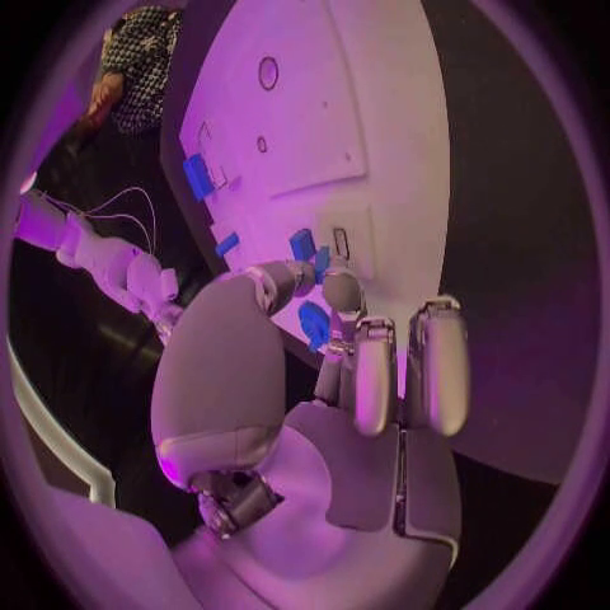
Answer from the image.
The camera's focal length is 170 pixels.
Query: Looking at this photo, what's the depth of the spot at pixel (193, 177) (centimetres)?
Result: Roughly 20.4 cm
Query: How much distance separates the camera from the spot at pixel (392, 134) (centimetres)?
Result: Roughly 7.2 cm
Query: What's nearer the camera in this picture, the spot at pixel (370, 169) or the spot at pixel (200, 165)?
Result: The spot at pixel (370, 169)
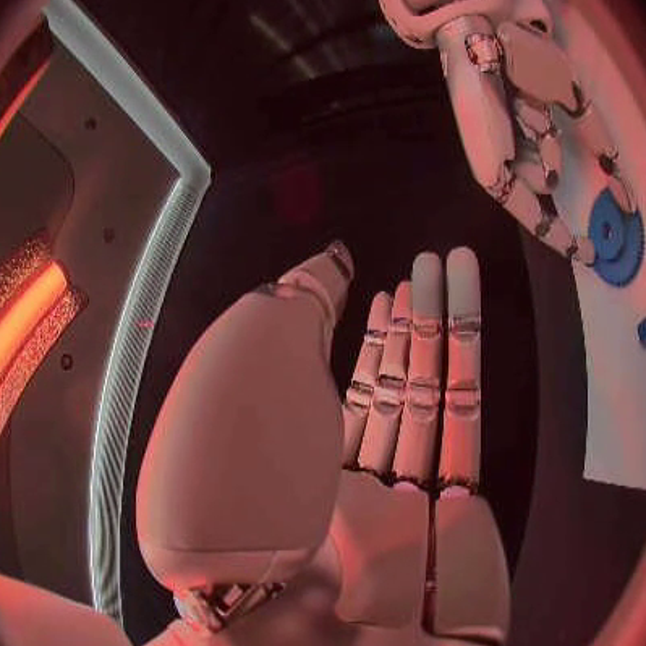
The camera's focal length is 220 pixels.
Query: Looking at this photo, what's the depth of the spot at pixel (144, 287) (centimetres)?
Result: Roughly 110.2 cm
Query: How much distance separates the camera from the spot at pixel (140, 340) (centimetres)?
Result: Roughly 103.7 cm
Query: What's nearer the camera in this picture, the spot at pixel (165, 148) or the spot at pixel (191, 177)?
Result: The spot at pixel (165, 148)
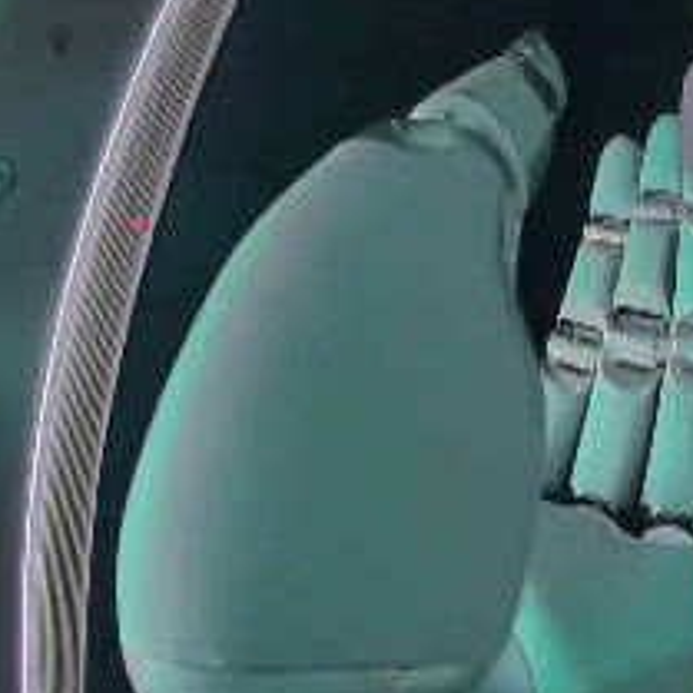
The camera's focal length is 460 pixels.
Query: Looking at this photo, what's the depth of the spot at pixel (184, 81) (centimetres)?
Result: Roughly 139.7 cm
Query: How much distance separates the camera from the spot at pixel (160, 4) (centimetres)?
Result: Roughly 135.7 cm
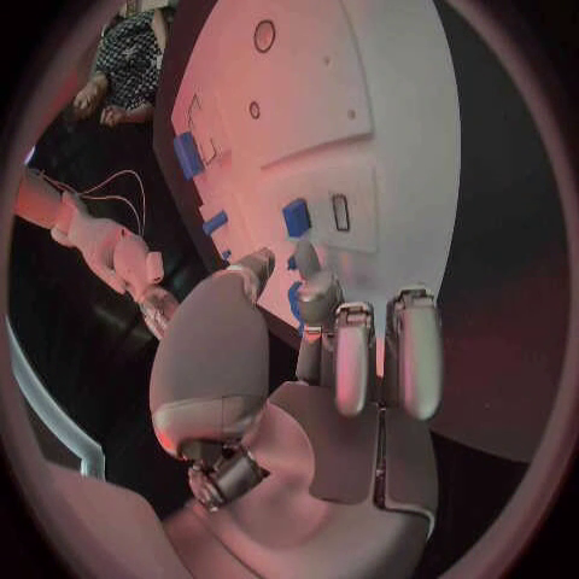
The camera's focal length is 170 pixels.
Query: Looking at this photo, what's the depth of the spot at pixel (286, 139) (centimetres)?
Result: Roughly 10.4 cm
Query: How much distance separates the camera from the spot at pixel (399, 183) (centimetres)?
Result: Roughly 7.8 cm
